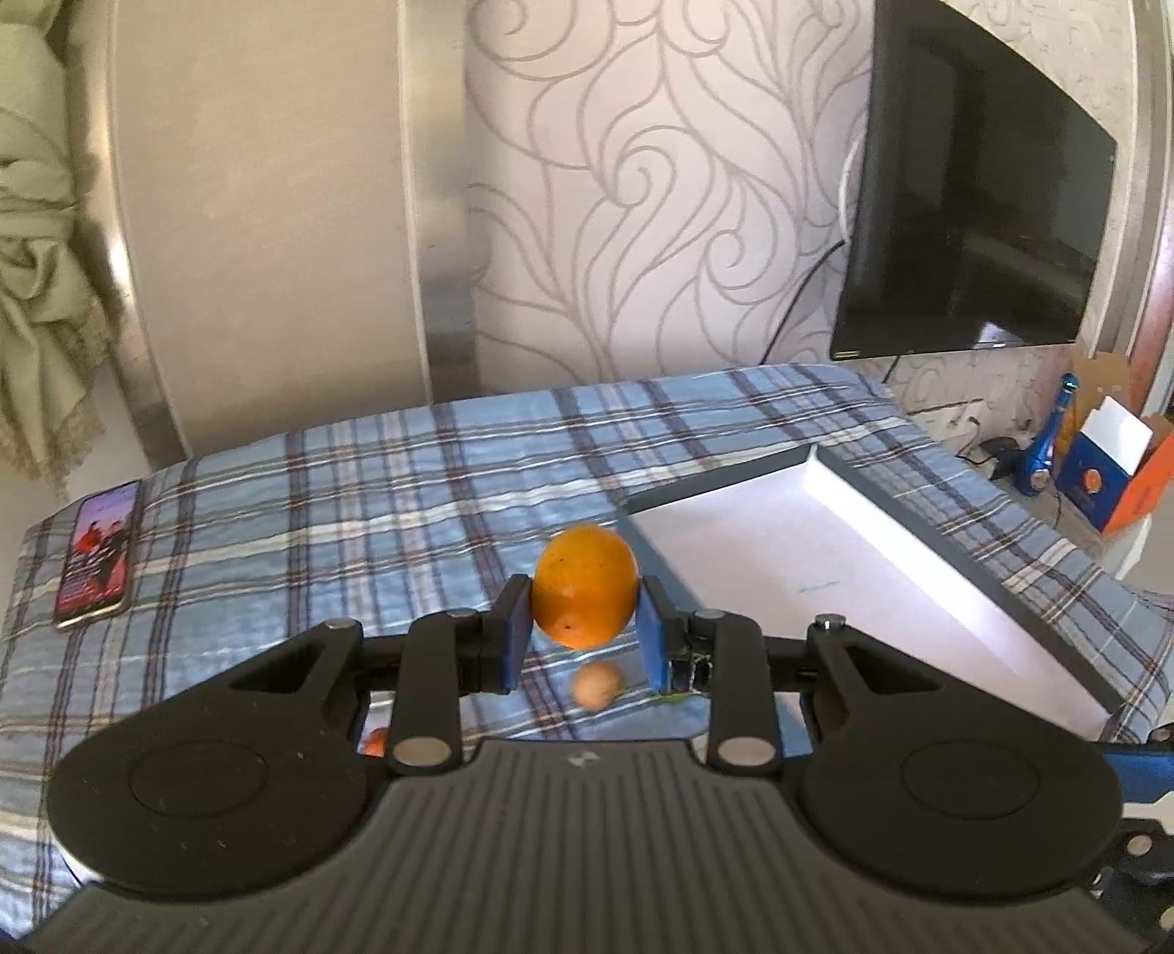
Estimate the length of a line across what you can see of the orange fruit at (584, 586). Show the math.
Physical size ≈ 3.4 cm
Edges: (578, 650), (591, 525)
Apparent size = √((591 - 578)² + (650 - 525)²) = 126 px
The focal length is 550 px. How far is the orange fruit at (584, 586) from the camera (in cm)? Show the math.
Distance = focal length · physical size / apparent size = 550 · 3.4 / 126 = 14.8 cm
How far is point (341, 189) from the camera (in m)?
0.413
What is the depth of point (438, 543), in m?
0.353
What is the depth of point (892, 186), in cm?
53.8
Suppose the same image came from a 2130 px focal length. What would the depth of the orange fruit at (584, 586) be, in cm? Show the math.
Distance = focal length · physical size / apparent size = 2130 · 3.4 / 126 = 57.5 cm
